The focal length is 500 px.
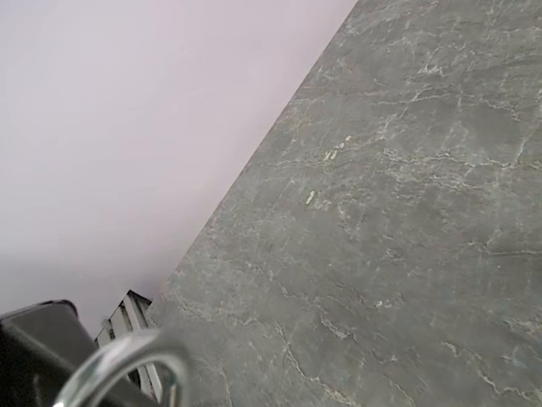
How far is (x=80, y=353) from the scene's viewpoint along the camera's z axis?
157mm

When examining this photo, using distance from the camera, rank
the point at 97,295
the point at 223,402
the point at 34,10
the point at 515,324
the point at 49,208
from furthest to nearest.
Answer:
the point at 97,295 > the point at 49,208 > the point at 34,10 > the point at 223,402 > the point at 515,324

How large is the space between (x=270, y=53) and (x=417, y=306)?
1.387 ft

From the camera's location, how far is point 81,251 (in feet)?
2.130

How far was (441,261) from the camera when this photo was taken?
0.348 meters

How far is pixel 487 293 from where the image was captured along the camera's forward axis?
0.309 metres

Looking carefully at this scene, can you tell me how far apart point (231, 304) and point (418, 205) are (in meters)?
0.220

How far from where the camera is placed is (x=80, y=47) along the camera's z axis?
589mm

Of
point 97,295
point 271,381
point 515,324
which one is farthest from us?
point 97,295

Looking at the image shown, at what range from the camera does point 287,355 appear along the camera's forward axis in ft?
1.368

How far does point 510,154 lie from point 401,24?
0.805ft

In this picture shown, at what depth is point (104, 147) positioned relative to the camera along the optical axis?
62.4 cm

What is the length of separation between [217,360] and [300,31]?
414mm

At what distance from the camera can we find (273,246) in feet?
1.678

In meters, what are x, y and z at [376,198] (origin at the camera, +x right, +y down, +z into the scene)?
(0.094, -0.004, 0.433)

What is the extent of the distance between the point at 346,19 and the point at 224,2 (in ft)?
0.563

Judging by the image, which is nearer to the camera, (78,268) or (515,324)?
(515,324)

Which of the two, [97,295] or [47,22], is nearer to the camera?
[47,22]

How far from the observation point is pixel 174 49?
2.050 feet

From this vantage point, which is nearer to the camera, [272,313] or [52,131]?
[272,313]

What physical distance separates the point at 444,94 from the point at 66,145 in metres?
0.428

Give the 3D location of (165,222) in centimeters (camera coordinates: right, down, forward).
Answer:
(-13.6, 2.4, 67.3)

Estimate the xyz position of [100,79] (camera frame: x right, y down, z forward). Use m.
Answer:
(-0.195, -0.134, 0.605)
